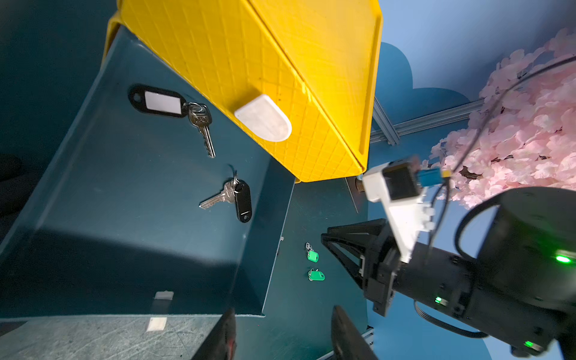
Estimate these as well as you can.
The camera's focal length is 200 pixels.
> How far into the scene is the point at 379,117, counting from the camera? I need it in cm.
I'd say 72.4cm.
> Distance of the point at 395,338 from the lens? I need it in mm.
Looks like 644mm.
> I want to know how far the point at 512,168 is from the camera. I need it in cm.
Depth: 38.3cm.
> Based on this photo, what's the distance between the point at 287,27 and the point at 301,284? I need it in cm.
My estimate is 43.8cm.
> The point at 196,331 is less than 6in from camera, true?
nope
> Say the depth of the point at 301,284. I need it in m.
The depth is 0.447m.
